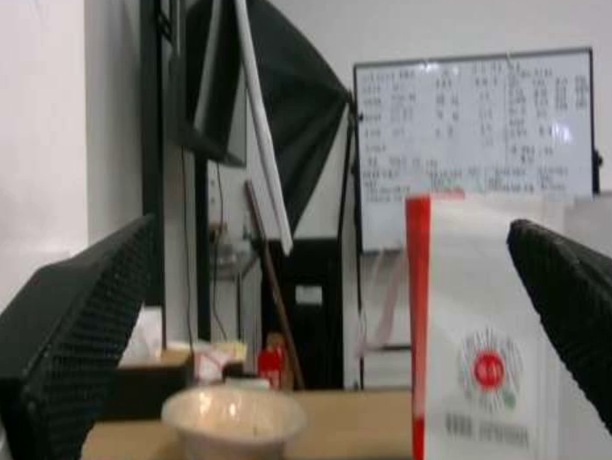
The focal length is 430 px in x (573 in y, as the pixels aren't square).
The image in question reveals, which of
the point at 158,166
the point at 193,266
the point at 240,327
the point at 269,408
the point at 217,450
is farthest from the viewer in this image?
the point at 240,327

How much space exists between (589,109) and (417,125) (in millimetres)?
1058

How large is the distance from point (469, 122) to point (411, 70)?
428 mm

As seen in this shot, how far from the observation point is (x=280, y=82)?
137.4 cm

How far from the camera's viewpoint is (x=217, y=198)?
2.653 meters

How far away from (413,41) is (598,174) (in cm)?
127.9

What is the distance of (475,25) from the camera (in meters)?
2.706

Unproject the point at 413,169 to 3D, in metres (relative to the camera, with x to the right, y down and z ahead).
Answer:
(0.648, -0.275, 2.613)

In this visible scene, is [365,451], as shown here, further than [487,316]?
Yes

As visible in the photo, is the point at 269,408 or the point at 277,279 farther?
the point at 277,279

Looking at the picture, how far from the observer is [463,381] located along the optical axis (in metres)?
0.309

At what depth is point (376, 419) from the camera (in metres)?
0.735

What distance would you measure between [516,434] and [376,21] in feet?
8.764

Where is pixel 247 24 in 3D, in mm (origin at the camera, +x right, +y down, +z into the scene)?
(-181, -475, 1296)

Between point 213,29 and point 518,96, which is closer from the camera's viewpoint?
point 213,29

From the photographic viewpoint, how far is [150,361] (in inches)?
30.08

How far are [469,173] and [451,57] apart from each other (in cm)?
54.5

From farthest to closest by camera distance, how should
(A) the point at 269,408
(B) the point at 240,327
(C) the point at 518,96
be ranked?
(C) the point at 518,96
(B) the point at 240,327
(A) the point at 269,408

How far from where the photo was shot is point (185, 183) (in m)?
1.314

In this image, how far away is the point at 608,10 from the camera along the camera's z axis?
2.699 m

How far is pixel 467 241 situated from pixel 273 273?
2559 millimetres

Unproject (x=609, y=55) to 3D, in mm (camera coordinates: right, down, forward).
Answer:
(1918, -827, 2705)

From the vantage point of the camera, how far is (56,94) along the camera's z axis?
2.730 ft
